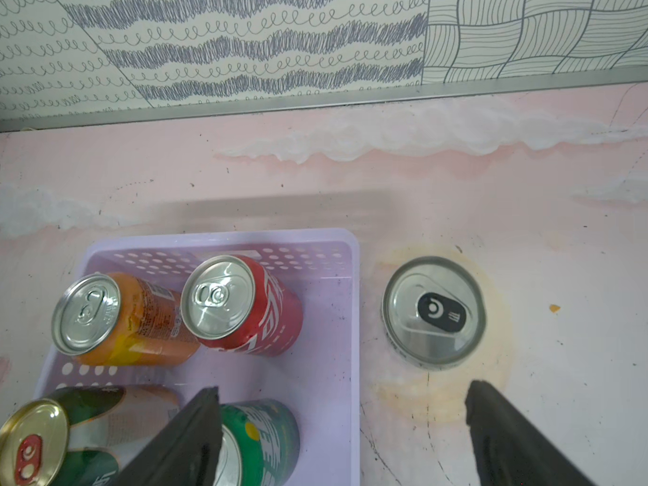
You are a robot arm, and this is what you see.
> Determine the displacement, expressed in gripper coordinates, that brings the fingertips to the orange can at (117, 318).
left by 162 mm, then down by 72 mm, then forward by 110 mm
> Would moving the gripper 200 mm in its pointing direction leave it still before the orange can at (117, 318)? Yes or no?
no
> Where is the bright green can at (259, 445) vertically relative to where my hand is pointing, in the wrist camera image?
down by 116 mm
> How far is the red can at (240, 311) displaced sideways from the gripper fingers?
left by 70 mm
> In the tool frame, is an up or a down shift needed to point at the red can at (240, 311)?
down
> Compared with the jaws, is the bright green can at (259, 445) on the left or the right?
left
